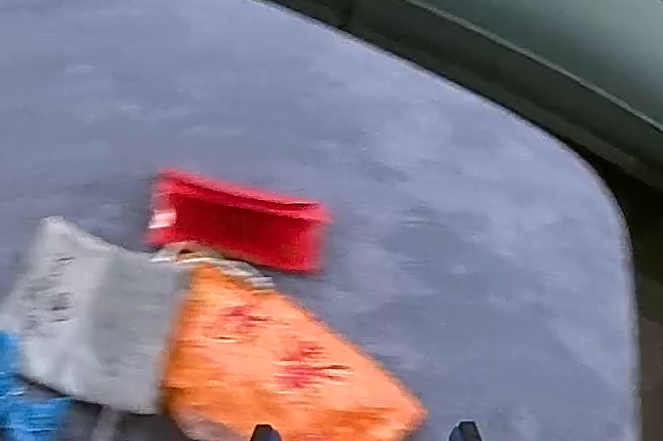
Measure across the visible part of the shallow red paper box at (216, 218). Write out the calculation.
Real span ≈ 9.9 cm
Edge pixels: (150, 205), (325, 241)
Span in pixels = √((325 - 150)² + (241 - 205)²) = 179 px
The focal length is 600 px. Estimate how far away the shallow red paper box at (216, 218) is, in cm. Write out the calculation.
Distance from the camera = focal length × real span / span in pixels = 600 × 9.9 / 179 = 33.2 cm
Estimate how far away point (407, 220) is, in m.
0.376
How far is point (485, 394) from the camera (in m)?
0.325
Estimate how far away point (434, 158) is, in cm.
41.7
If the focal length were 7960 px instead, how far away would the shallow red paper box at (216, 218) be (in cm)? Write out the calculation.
Distance from the camera = focal length × real span / span in pixels = 7960 × 9.9 / 179 = 440.2 cm
